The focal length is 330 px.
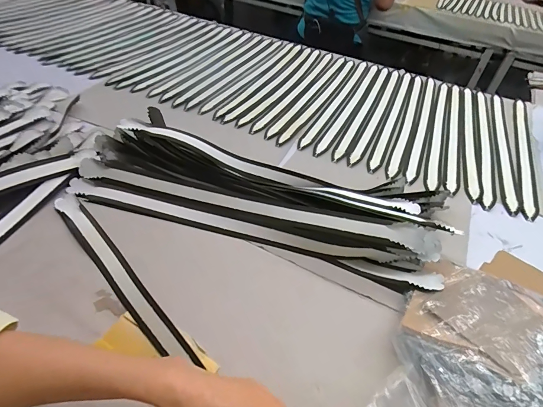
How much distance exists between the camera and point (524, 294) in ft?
1.528

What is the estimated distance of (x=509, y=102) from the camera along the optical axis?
1041 millimetres

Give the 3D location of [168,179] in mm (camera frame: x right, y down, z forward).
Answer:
(-174, -41, 566)

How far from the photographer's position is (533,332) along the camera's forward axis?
0.409 m

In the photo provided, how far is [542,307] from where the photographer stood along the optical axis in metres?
0.448

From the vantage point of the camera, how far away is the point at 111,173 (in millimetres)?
579

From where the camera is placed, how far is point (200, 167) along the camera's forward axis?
1.891 feet

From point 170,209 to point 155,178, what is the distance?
6.3cm

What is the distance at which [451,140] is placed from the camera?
0.844 m

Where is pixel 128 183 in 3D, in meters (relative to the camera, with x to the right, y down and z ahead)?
(-0.245, -0.034, 0.571)

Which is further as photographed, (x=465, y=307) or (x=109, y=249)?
(x=109, y=249)

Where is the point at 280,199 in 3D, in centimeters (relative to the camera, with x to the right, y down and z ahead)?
(1.5, -0.7, 54.0)

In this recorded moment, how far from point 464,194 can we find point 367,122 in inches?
11.90

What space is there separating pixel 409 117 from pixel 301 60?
0.443 metres

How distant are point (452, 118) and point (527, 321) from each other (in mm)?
659

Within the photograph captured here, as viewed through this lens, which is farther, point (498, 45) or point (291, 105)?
point (498, 45)

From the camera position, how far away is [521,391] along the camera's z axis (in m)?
0.345

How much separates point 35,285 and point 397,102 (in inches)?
37.54

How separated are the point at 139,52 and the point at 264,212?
76.5 centimetres

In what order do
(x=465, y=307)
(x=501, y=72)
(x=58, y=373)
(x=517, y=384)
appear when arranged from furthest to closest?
(x=501, y=72) → (x=465, y=307) → (x=517, y=384) → (x=58, y=373)

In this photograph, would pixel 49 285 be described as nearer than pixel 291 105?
Yes

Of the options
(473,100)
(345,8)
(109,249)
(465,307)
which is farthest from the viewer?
(345,8)

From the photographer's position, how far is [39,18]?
4.825ft
